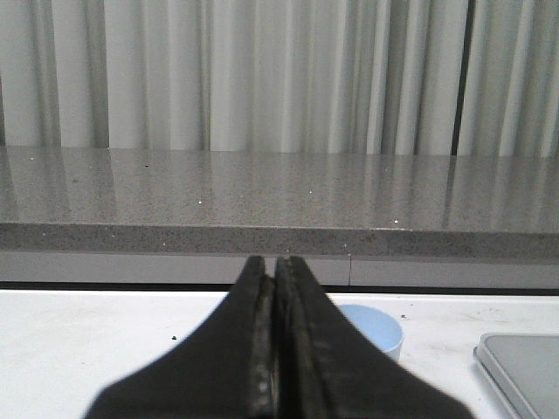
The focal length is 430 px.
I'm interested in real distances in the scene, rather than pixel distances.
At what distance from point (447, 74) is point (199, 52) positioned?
0.663 m

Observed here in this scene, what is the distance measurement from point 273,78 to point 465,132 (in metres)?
0.551

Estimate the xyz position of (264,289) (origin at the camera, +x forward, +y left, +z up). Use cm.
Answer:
(10.6, 0.4, -2.5)

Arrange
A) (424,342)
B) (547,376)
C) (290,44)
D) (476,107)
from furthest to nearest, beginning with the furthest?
(476,107) → (290,44) → (424,342) → (547,376)

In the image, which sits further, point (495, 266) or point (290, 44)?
point (290, 44)

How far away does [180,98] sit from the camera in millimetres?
1138

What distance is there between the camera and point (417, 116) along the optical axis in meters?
1.195

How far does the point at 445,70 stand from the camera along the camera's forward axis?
115.0 cm

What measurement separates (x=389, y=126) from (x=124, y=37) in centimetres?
74.2

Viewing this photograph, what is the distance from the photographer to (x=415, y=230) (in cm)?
57.7

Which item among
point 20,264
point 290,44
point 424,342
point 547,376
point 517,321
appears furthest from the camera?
point 290,44

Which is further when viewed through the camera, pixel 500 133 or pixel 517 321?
pixel 500 133

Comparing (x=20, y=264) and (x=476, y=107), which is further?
(x=476, y=107)

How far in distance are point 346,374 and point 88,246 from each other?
0.582m

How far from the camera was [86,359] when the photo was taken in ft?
1.463

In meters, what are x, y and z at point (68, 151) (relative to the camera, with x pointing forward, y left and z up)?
(1.100, 0.539, 0.099)

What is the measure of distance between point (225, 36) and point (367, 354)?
112.3cm

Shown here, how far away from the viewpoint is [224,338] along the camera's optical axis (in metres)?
0.078

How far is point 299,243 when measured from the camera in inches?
22.94

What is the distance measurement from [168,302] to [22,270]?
0.210m

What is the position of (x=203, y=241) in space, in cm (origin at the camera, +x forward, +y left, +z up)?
(58.0, 10.4, -7.0)

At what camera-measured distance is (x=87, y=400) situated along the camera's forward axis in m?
0.389

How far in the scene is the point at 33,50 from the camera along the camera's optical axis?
43.93 inches
